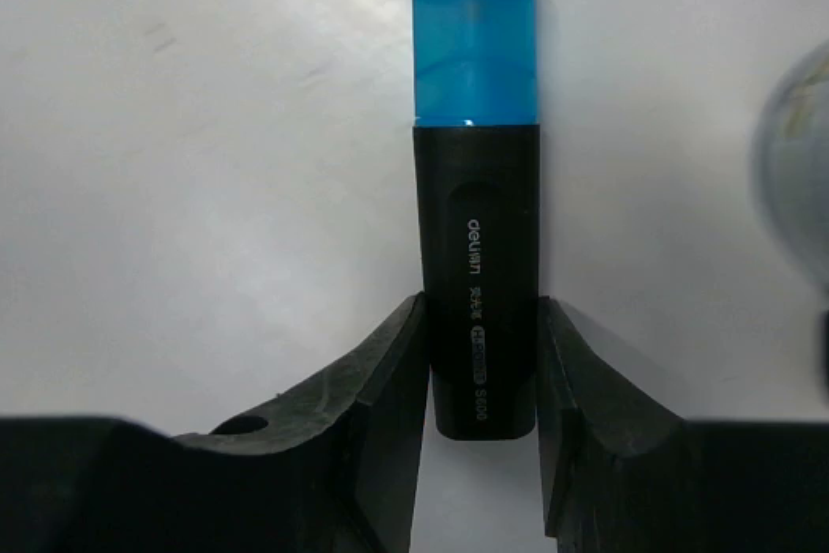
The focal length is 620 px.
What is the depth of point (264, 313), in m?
0.153
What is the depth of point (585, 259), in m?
0.149
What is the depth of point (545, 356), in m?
0.104
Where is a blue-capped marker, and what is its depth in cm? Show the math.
Location: (472, 13)
Edge pixels: (419, 202), (538, 201)
Size in pixels = √((538 - 419)² + (202 - 201)²) = 119 px
Physical size ≈ 2.6 cm
Depth = focal length × physical size / size in pixels = 620 × 2.6 / 119 = 13.5 cm
